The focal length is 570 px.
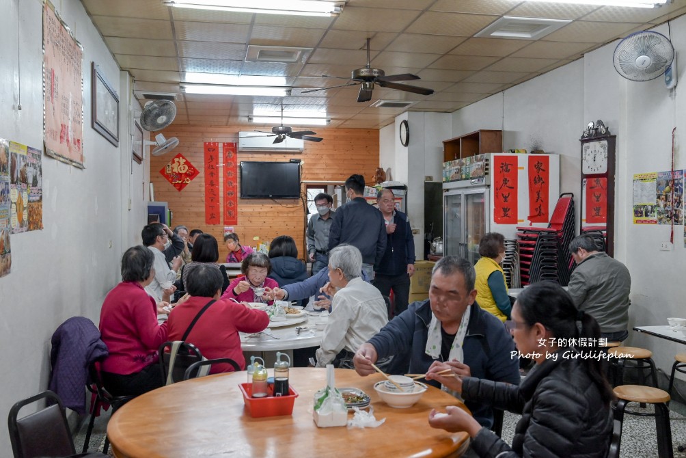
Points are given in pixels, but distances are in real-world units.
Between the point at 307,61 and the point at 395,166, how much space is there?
4.27 metres

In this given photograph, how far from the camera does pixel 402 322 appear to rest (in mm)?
2752

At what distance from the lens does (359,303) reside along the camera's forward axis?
3246 millimetres

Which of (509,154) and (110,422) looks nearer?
(110,422)

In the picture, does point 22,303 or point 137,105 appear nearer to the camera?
point 22,303

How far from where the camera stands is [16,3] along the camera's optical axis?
2.82m

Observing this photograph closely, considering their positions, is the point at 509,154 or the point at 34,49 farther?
the point at 509,154

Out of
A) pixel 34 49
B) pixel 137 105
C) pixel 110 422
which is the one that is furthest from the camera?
pixel 137 105

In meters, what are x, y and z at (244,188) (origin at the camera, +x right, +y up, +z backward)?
(-1.96, 0.81, -11.38)

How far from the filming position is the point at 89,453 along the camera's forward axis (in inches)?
89.7

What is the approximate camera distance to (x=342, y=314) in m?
3.23

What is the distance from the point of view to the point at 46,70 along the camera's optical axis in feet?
11.1

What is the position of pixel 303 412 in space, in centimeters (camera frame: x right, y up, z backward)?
(-15, -70, -216)

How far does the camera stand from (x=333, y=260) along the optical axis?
3.51 metres

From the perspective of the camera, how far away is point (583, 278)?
496cm

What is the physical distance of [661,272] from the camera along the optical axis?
208 inches

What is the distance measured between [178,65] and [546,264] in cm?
487

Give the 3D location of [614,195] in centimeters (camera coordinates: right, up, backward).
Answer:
(276, 34, -578)

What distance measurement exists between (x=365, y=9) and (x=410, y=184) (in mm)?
5220

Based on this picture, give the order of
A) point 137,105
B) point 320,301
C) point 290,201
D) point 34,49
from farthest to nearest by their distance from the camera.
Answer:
1. point 290,201
2. point 137,105
3. point 320,301
4. point 34,49

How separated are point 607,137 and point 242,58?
4.03 m

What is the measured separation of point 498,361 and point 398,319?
1.69ft

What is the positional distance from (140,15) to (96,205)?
1.74 metres
